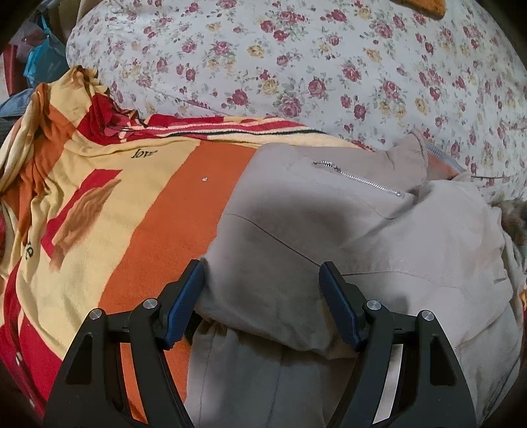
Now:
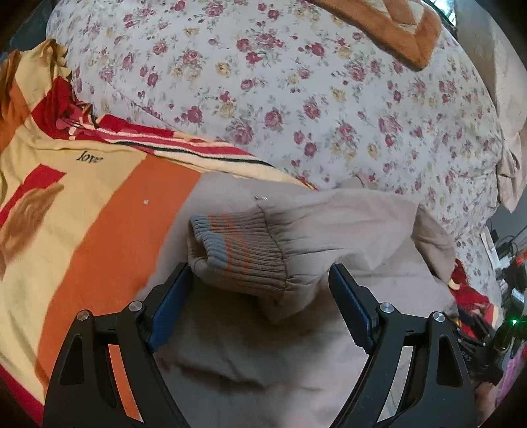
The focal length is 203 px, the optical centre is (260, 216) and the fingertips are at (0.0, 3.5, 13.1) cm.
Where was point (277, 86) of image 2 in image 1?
[312, 56]
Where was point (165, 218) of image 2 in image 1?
[224, 190]
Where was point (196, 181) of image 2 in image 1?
[251, 156]
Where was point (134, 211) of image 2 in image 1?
[193, 188]
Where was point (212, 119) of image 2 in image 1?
[258, 97]
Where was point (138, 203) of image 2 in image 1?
[197, 182]
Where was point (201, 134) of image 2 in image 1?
[251, 114]
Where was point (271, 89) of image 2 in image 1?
[306, 60]
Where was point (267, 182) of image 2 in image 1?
[324, 148]
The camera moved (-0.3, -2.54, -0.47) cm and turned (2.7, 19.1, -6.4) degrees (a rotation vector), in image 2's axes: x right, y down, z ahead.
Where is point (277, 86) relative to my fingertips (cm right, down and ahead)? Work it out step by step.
Same point in image 1: (312, 56)
Lens distortion: too large to triangulate
Estimated depth ≈ 24.5 cm
Right of the camera ≈ 2.4 cm
Down from the camera ≈ -18.5 cm
From the fingertips = (right, down, depth) - fingertips = (2.4, -18.5, 24.5) - (0.0, 3.5, 13.1) = (2.4, -22.0, 11.4) cm
Would the fingertips close on that exact spot? no
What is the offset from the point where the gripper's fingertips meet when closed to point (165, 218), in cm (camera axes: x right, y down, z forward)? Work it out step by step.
Same point in image 1: (224, 190)
Lens distortion: small
With the camera's turn undone = (224, 190) rotated by (-2.7, -19.1, 6.4) degrees = (151, 189)
Shift in y = 189 - 218 = -29 px
Pixels from centre = 189 - 216 = -27 px
Depth = (focal length · move down - pixels from centre · move ahead) / shift = (203 · (-2.54) - (-27) · (-0.47)) / (-29) = (-515.62 - 12.69) / (-29) = -528.31 / (-29) = 18.2 cm
Right of the camera ≈ -9.2 cm
Down from the camera ≈ 0.2 cm
From the fingertips = (right, down, depth) - fingertips = (-9.2, 0.2, 18.2) - (0.0, 3.5, 13.1) = (-9.2, -3.3, 5.1) cm
Would the fingertips close on that exact spot? no
